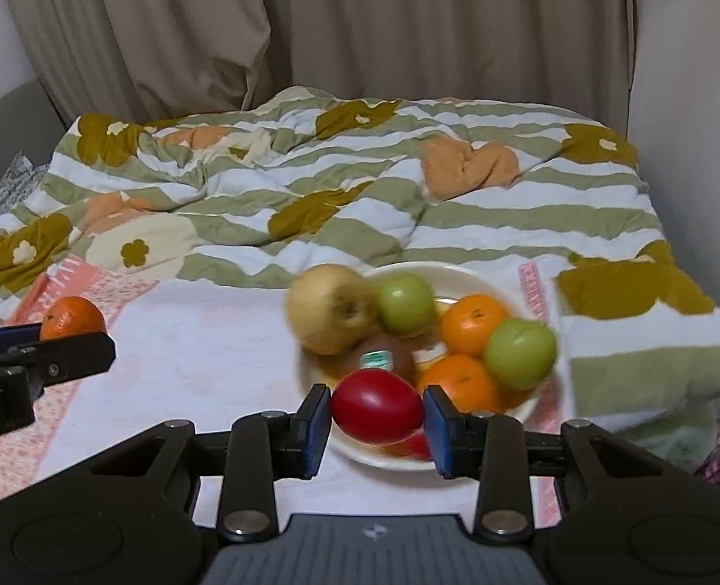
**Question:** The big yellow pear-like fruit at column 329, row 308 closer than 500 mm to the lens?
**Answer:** Yes.

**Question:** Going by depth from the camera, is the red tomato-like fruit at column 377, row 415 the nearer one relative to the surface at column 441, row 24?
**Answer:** Yes.

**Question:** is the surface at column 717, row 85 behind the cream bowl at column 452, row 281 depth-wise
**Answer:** Yes.

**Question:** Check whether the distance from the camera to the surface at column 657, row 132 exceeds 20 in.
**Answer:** Yes.

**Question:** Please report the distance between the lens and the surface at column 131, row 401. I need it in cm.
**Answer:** Around 37.5 cm.

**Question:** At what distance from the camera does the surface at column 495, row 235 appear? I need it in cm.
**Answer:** That's 75.7 cm.

